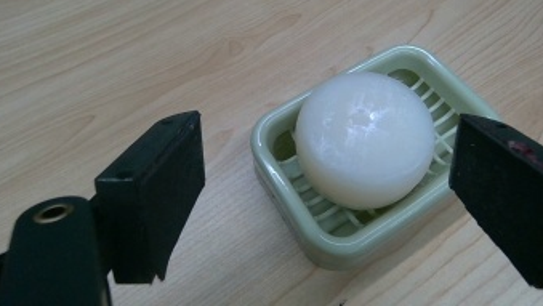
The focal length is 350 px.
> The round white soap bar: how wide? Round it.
The round white soap bar has a width of 6 cm.
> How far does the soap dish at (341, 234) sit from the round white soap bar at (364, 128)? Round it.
The 3D distance between the round white soap bar at (364, 128) and the soap dish at (341, 234) comes to 5 cm.
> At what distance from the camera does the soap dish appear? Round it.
From the look of it, the soap dish is 16 cm from the camera.
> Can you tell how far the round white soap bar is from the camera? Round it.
The z-distance from the camera to the round white soap bar is 16 cm.
